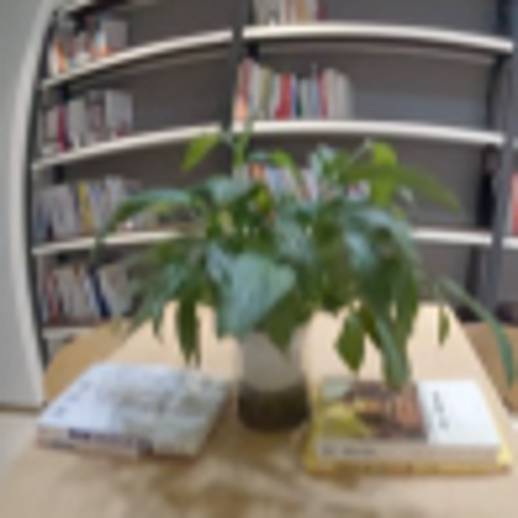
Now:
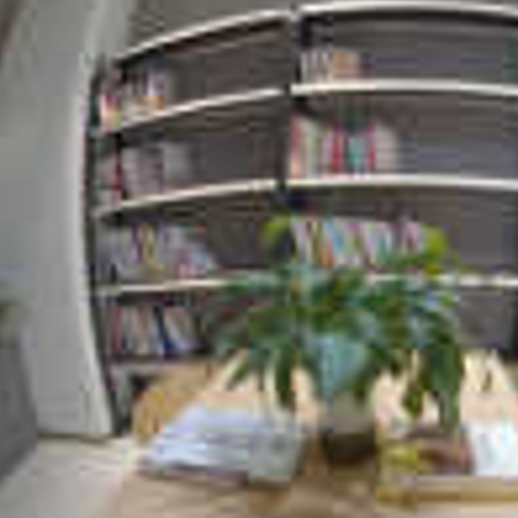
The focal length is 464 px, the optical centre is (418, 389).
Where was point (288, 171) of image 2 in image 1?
[232, 117]
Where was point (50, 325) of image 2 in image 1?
out of view
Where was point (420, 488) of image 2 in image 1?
[358, 459]
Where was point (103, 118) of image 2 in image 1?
[52, 70]
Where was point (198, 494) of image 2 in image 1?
[96, 466]
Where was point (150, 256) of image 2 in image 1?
[87, 210]
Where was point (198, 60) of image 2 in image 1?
[153, 8]
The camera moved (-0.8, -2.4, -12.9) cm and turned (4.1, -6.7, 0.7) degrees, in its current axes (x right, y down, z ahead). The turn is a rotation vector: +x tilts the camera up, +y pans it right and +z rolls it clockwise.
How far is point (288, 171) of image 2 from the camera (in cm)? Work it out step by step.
Match in image 1: (232, 117)
Lens distortion: too large to triangulate
Depth by eye: about 168.1 cm
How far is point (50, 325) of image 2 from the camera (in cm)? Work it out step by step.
Match in image 1: out of view, so can't triangulate
Depth by eye: about 180.5 cm
